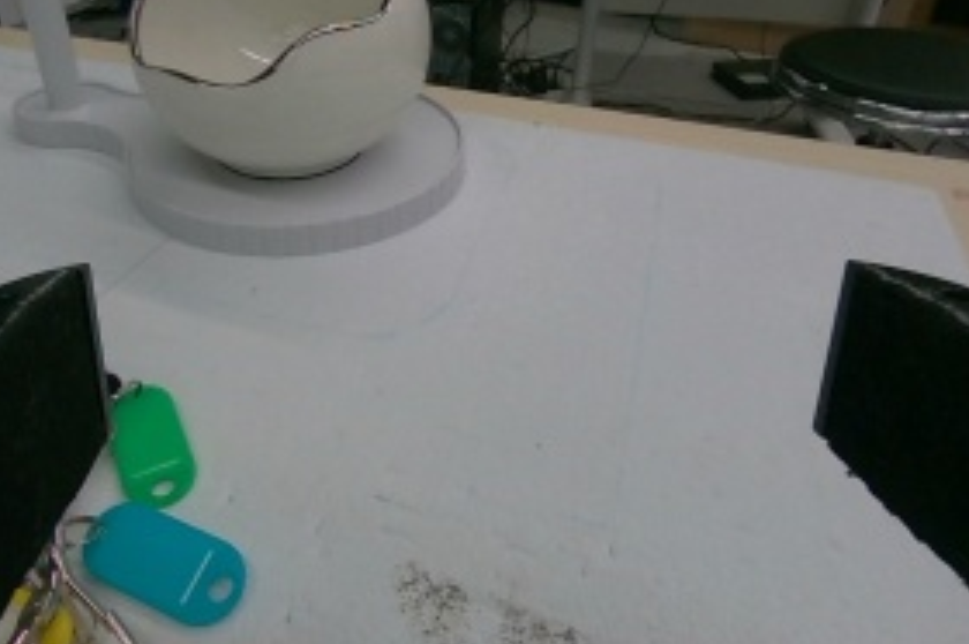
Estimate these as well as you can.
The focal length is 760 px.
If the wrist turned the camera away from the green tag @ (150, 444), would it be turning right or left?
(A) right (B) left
A
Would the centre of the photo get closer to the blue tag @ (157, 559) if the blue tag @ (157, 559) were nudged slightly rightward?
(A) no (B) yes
B
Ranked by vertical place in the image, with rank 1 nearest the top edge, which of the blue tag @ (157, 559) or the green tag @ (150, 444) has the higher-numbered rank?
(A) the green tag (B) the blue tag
B
